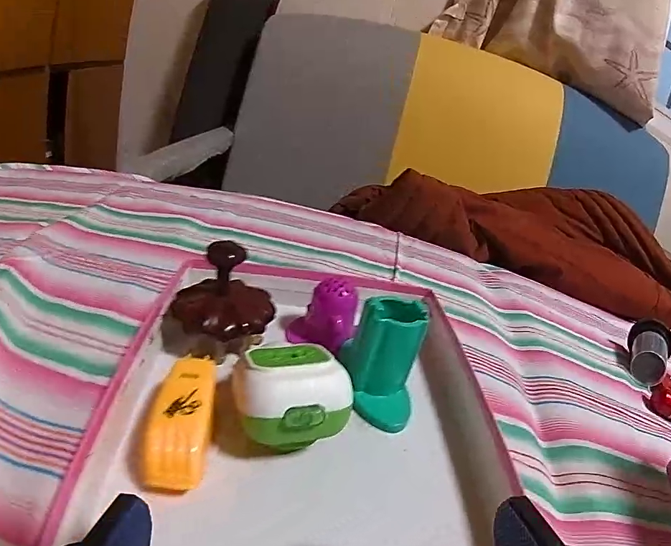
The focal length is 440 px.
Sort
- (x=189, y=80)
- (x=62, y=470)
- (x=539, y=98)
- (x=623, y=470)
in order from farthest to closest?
1. (x=189, y=80)
2. (x=539, y=98)
3. (x=623, y=470)
4. (x=62, y=470)

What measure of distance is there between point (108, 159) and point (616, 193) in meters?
1.50

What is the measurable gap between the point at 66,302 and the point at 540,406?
1.191 ft

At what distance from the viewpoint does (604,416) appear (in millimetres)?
291

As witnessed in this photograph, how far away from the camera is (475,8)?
1036mm

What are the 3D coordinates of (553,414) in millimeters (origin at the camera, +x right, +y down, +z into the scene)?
(163, 96, 285)

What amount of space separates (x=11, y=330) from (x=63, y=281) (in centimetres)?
7.5

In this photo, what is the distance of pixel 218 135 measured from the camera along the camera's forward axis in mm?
975

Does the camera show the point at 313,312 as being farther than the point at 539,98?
No

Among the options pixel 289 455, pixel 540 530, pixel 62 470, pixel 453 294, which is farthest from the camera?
pixel 453 294

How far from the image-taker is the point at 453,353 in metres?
0.27

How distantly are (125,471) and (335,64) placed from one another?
1009 mm

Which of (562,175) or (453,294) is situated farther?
(562,175)

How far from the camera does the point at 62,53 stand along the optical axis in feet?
2.93

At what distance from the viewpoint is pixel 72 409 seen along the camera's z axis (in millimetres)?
196

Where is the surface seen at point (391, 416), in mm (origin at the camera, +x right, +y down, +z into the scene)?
(31, 78, 231)

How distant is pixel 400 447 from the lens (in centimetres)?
21.8

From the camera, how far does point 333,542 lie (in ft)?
0.52

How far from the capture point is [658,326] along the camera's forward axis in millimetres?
390

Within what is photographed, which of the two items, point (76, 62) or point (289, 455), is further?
point (76, 62)

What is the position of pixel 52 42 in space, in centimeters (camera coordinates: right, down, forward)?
(-68.1, -63.1, 83.8)

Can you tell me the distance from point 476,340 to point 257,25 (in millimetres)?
1039

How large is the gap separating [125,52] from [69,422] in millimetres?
1403
